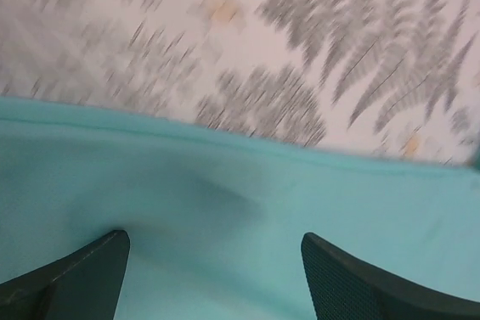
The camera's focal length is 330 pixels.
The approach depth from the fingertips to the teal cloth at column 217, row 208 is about 2 cm.
